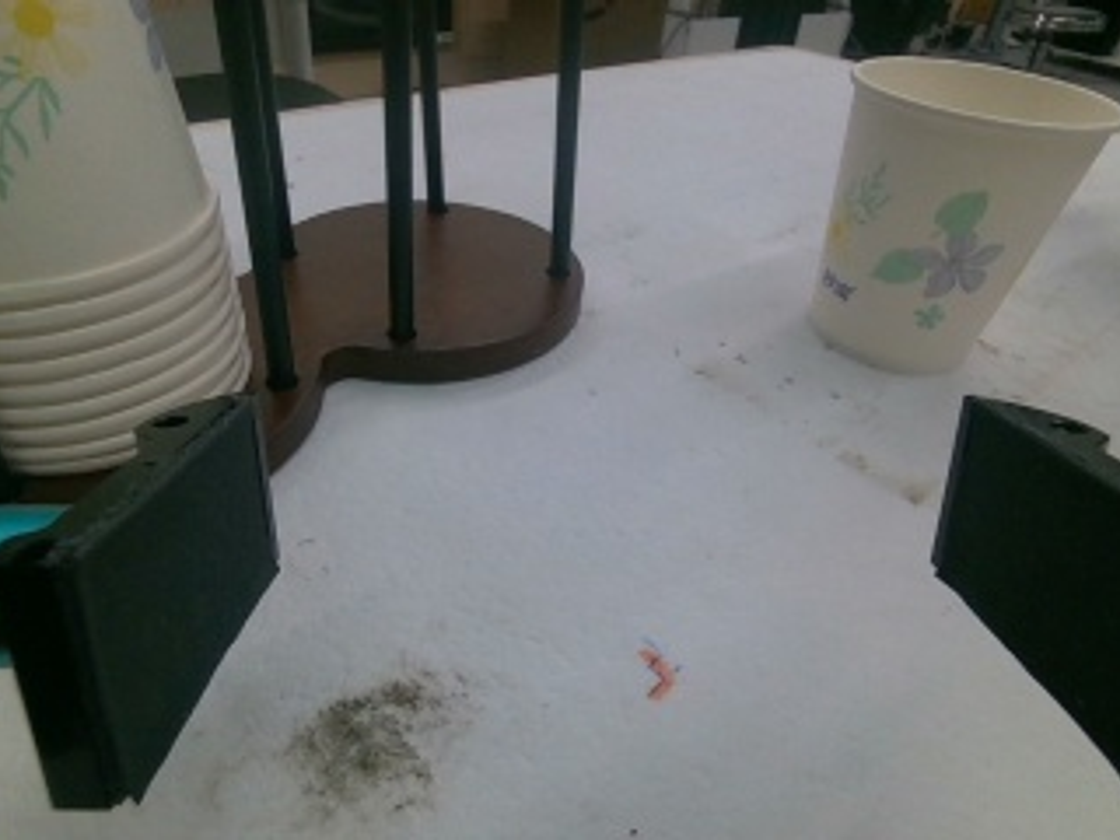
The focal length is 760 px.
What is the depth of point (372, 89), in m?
2.542
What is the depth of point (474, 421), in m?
0.205
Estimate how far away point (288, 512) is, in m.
0.172
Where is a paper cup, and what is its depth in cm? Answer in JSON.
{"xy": [974, 138], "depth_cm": 19.3}
